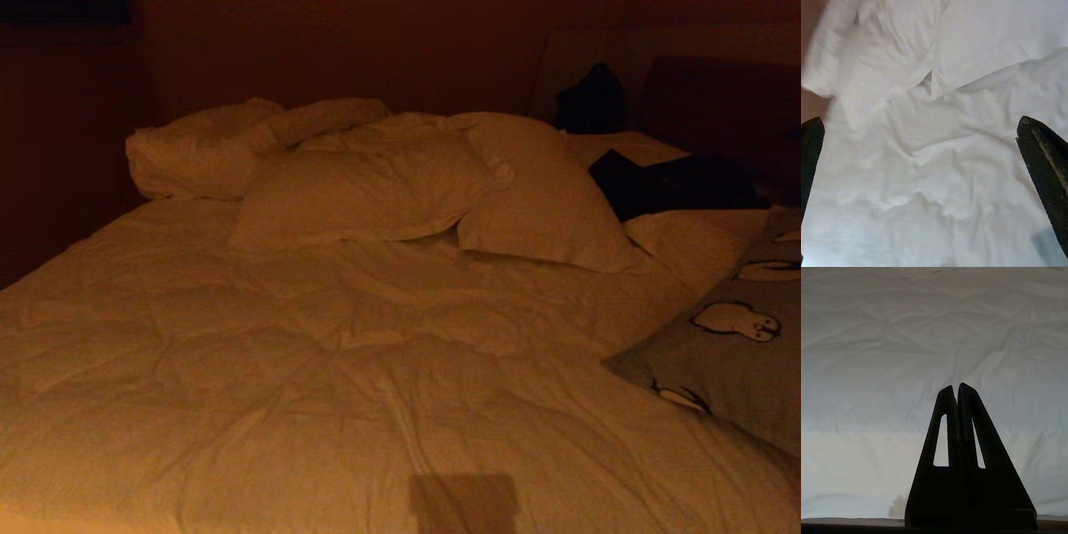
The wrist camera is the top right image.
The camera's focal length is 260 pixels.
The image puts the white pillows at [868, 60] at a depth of 82.6 centimeters.
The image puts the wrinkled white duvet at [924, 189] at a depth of 60.9 centimeters.
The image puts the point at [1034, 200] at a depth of 41.7 centimeters.
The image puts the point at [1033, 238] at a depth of 39.9 centimeters.
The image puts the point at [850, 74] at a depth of 91.8 centimeters.
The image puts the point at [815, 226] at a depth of 99.7 centimeters.
